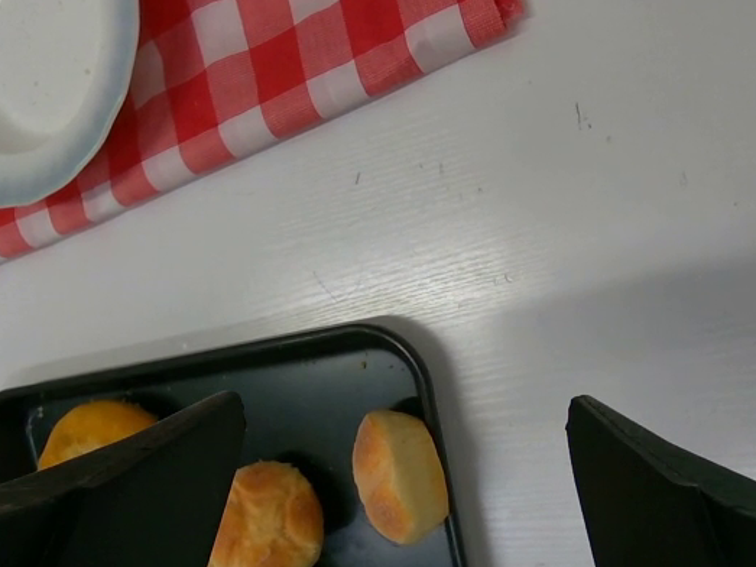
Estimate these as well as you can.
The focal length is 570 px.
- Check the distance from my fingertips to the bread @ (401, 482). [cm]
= 12.0
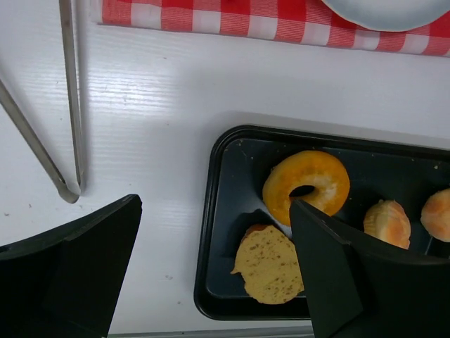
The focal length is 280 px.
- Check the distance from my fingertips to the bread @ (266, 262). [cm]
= 20.2
